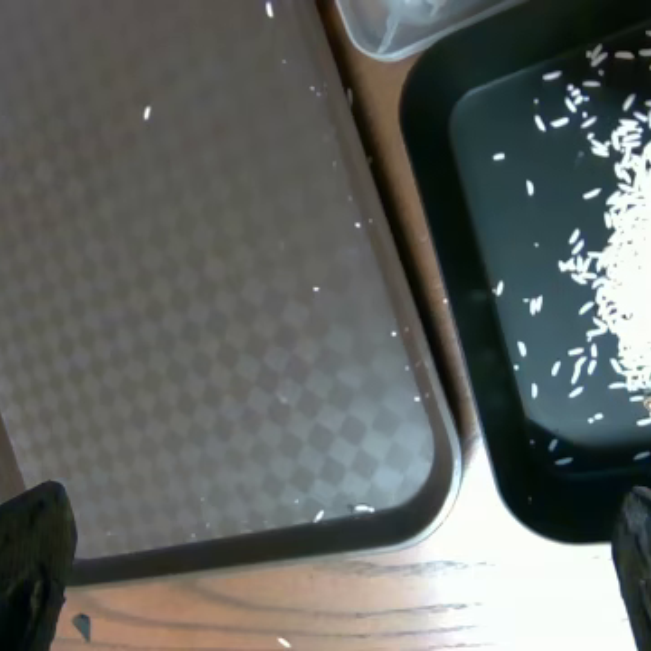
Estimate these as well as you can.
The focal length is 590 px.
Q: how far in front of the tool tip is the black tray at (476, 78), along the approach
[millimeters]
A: About 178 mm
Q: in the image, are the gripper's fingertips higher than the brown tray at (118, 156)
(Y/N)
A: N
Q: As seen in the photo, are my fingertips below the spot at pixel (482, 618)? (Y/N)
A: N
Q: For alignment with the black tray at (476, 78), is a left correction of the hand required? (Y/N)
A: N
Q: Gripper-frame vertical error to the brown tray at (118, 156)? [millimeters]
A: Up: 23 mm
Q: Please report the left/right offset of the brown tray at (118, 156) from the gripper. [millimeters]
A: Left: 117 mm
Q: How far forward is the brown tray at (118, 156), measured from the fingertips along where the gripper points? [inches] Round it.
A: About 10 in
